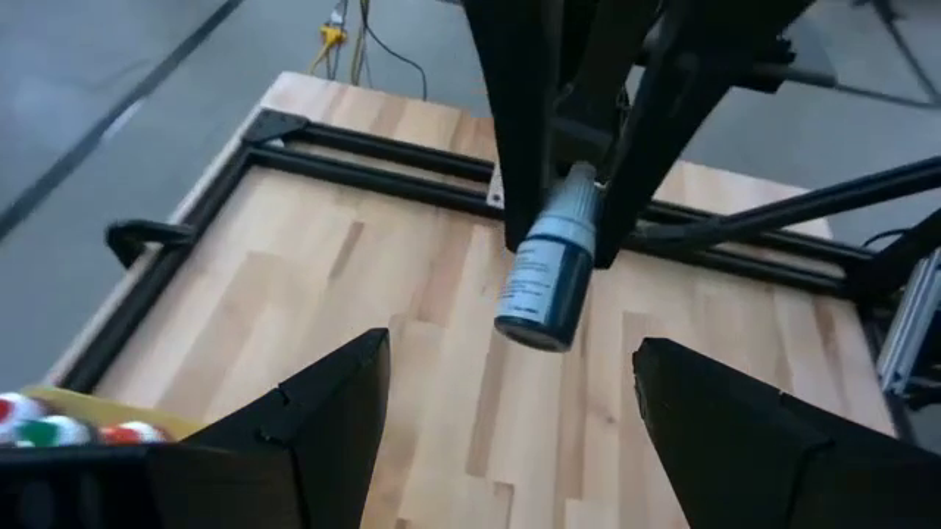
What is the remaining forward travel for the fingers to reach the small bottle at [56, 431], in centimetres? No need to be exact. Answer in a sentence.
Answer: The along-axis distance from the fingertips to the small bottle at [56, 431] works out to 14cm.
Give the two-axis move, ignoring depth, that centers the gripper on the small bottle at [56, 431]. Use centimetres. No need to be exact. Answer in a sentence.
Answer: Lining up the fingers on the small bottle at [56, 431] means moving them 26cm left and 13cm down.
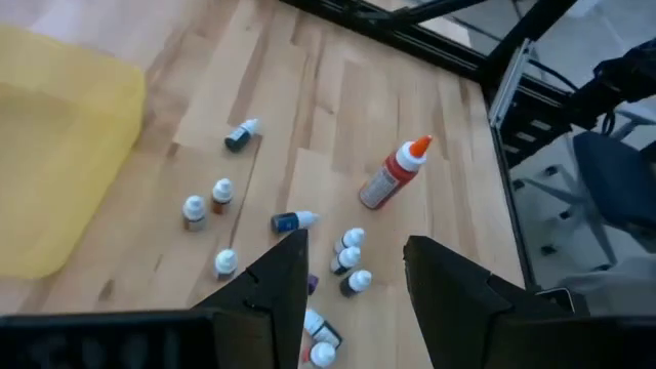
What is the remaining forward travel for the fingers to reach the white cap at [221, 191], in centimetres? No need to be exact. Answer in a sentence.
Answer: The along-axis distance from the fingertips to the white cap at [221, 191] works out to 18cm.
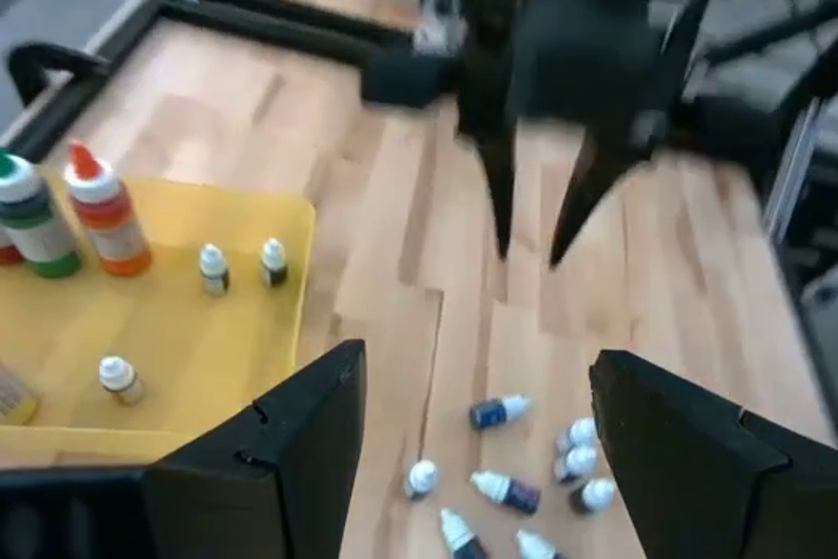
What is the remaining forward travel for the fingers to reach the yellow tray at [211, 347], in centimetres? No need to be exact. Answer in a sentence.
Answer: The along-axis distance from the fingertips to the yellow tray at [211, 347] works out to 24cm.
